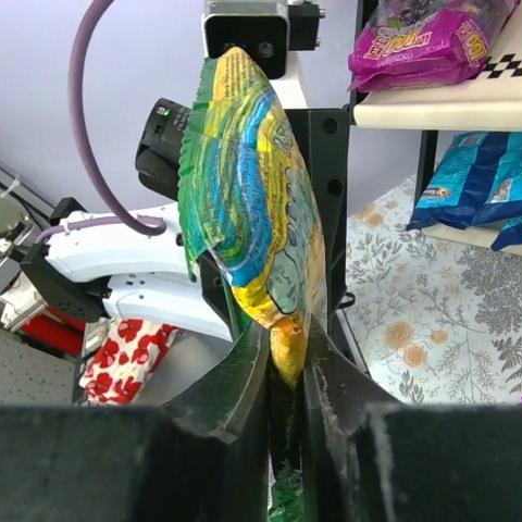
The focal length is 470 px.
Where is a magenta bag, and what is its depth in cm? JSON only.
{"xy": [427, 38], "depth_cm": 44.4}
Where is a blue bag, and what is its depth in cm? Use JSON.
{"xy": [494, 182], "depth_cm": 58.4}
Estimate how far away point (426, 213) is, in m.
0.634
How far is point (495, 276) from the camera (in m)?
0.585
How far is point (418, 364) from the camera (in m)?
0.577
